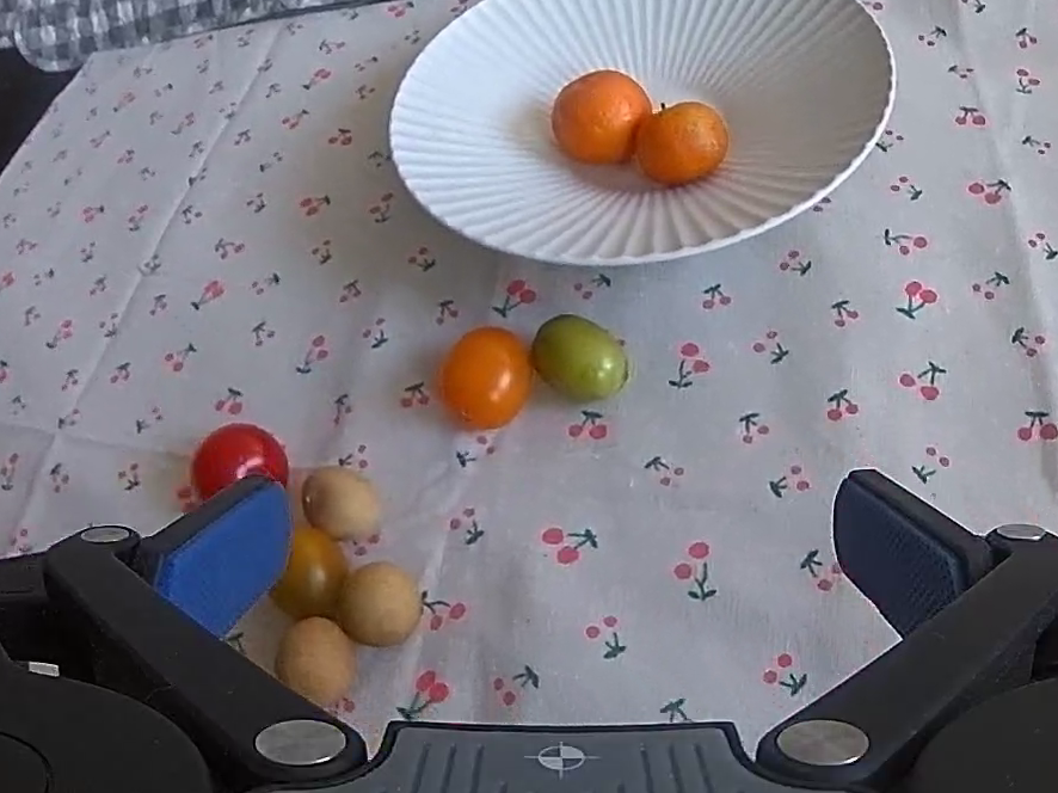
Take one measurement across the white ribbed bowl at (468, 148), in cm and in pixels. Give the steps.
Real span ≈ 21.2 cm
Edge pixels: (389, 136), (897, 76)
Apparent span = √((897 - 389)² + (136 - 76)²) = 512 px
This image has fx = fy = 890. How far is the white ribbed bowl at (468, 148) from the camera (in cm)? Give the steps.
Depth = focal length × real span / apparent span = 890 × 21.2 / 512 = 36.9 cm
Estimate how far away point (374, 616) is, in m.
0.26
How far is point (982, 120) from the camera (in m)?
0.36
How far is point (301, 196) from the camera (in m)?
0.43
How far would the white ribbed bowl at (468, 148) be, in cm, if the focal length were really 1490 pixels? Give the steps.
Depth = focal length × real span / apparent span = 1490 × 21.2 / 512 = 61.7 cm
